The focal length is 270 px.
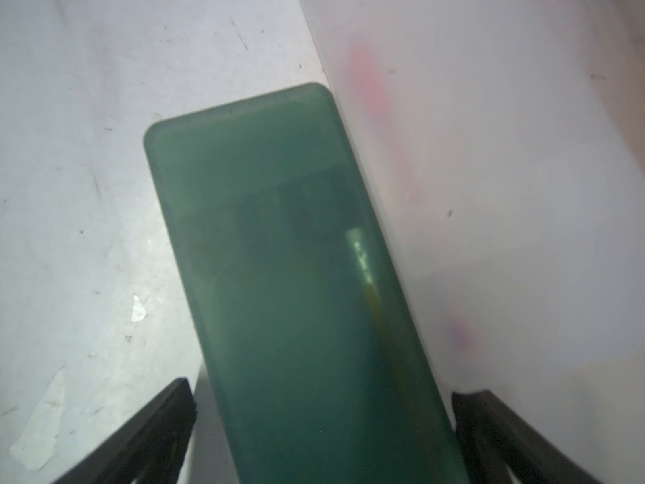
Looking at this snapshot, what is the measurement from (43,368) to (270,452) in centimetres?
8.6

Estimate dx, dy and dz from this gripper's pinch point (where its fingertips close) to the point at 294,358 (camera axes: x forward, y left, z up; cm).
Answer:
(0.6, 1.0, 0.9)

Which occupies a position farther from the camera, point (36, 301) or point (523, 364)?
point (523, 364)

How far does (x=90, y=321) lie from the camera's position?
0.101 m

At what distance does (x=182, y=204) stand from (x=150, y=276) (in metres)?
0.029

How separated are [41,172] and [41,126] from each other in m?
0.018

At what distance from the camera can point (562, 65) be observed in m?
0.155

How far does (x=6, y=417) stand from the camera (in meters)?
0.093

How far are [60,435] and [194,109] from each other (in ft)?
0.411

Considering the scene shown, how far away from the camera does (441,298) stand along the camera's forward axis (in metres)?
0.124

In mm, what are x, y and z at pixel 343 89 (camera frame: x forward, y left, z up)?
(131, -10, 69)

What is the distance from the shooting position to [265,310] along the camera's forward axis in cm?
10.3

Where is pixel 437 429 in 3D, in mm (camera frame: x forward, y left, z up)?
(107, -44, -68)

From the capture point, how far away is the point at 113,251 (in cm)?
10.5

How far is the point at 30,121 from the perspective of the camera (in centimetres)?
10.6

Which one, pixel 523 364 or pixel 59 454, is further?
pixel 523 364

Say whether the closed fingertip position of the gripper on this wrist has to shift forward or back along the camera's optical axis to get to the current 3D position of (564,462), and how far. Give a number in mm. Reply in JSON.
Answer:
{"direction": "back", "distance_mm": 35}

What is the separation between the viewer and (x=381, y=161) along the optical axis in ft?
0.422

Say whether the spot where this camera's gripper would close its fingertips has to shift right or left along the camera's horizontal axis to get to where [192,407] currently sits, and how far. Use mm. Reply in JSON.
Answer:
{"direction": "left", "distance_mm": 46}

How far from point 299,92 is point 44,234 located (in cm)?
11.5

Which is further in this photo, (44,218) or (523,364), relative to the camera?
(523,364)

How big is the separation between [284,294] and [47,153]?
0.357 ft

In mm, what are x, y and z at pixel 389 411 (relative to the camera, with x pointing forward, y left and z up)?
(105, -25, -60)

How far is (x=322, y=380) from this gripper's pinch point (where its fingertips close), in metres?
0.006

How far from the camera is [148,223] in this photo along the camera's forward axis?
0.108 meters
